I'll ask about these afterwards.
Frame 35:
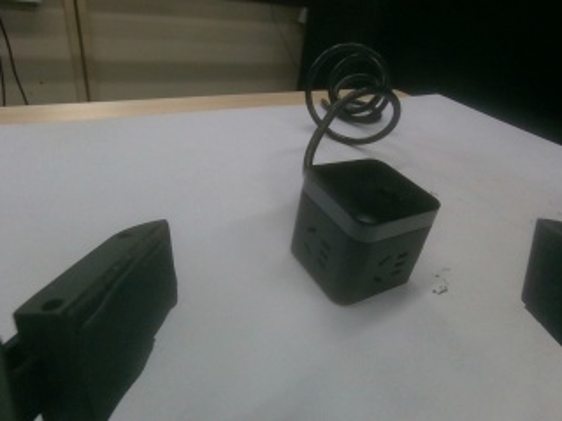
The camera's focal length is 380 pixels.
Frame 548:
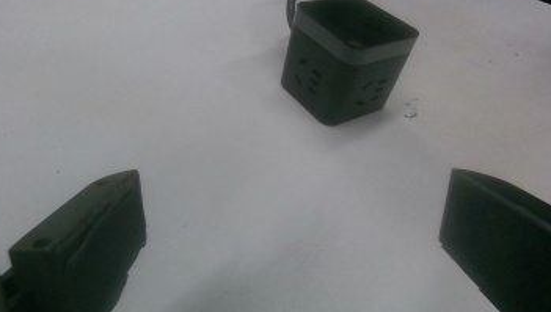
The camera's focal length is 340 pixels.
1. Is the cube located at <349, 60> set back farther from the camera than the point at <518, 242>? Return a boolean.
true
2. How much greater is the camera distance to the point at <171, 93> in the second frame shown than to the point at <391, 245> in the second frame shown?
53 mm
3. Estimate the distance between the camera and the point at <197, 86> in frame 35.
1601 mm
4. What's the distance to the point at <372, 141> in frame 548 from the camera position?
222 mm
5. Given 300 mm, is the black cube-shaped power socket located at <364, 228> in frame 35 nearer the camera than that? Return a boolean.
true
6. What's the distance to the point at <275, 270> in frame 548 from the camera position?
148 mm
